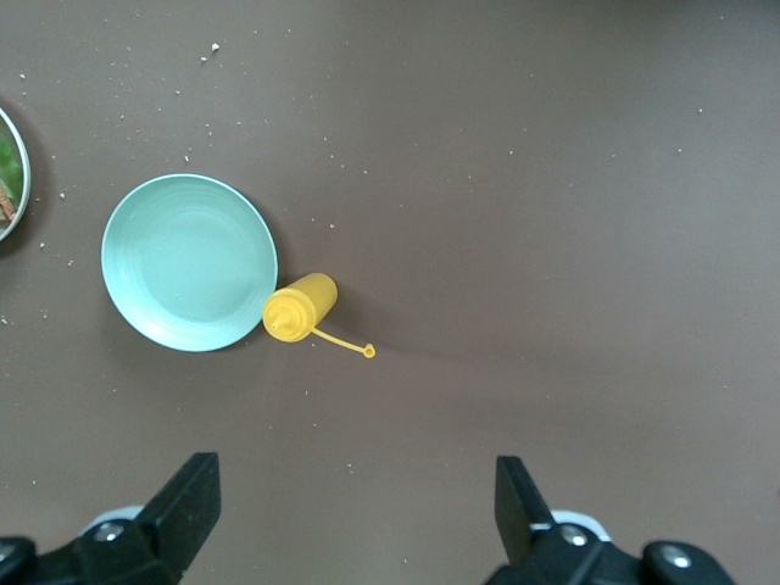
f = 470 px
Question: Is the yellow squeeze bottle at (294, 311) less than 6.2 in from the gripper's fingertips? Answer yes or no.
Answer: No.

